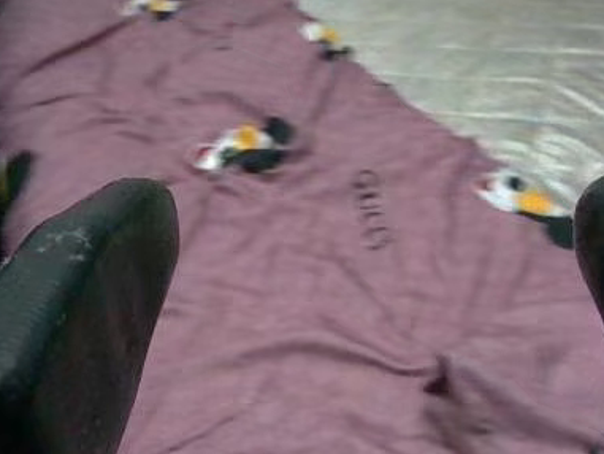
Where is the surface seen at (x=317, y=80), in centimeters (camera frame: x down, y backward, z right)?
(-19.8, -86.1, 2.1)

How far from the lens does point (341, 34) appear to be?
103.7cm

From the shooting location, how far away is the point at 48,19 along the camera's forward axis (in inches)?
40.19

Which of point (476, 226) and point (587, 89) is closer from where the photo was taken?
point (476, 226)

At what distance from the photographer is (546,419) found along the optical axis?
1.276 ft

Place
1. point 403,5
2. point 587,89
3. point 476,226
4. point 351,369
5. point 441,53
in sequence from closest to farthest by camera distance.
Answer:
point 351,369
point 476,226
point 587,89
point 441,53
point 403,5

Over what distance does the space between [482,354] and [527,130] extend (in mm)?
444

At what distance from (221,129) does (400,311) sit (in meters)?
0.355

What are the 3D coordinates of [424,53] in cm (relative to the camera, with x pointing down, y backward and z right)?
(-26.4, -95.8, 18.5)

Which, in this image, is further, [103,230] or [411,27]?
[411,27]

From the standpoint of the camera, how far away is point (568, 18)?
100.7cm

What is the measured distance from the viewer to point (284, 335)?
51.7cm

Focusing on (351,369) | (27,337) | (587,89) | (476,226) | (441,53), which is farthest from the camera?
(441,53)

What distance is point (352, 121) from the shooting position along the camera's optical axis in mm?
770

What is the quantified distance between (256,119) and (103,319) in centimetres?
72.6

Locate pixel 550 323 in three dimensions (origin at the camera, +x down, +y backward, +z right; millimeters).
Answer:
(65, -435, 169)

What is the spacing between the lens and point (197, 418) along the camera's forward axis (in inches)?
18.88

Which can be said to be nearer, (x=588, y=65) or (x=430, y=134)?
(x=430, y=134)

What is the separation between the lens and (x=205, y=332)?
0.542 metres

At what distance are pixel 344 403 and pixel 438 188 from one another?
26.6cm

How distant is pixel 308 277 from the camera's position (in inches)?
22.73

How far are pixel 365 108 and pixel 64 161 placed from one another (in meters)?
0.364
